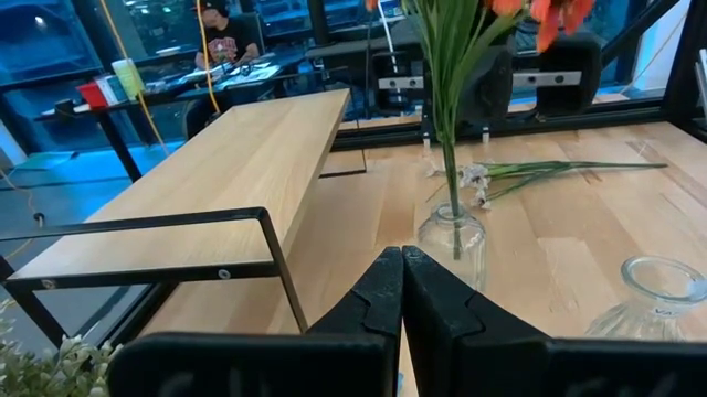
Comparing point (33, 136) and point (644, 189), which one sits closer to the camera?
point (644, 189)

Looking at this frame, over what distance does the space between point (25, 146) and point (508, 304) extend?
15.026 ft

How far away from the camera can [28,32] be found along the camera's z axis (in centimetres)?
293.9

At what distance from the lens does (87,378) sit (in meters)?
0.18

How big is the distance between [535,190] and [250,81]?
5.854 ft

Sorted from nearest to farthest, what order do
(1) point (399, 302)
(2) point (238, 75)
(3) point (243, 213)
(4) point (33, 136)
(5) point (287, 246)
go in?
(1) point (399, 302) → (3) point (243, 213) → (5) point (287, 246) → (2) point (238, 75) → (4) point (33, 136)

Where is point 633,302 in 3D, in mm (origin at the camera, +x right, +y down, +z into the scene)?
(162, 59, 207)

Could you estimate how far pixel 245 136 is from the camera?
0.44 metres

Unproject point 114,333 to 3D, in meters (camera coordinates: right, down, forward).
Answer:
(-0.256, 0.139, 0.375)

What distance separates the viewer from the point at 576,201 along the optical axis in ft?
1.51

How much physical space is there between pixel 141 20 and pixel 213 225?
342.5 cm

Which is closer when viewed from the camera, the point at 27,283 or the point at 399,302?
the point at 399,302

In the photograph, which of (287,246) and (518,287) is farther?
(518,287)

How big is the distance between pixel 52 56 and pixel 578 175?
403.8 centimetres

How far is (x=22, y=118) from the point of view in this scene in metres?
3.28

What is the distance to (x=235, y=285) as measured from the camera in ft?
1.42

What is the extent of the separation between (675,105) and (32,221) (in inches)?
134.24

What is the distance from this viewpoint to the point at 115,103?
2005mm

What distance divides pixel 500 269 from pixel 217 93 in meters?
1.90

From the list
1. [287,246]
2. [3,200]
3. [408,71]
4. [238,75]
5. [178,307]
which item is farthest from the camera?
[3,200]

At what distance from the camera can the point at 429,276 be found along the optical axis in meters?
0.08

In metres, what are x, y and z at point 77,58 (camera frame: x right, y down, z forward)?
(-2.387, -1.232, 3.030)

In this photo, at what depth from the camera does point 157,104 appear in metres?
2.02
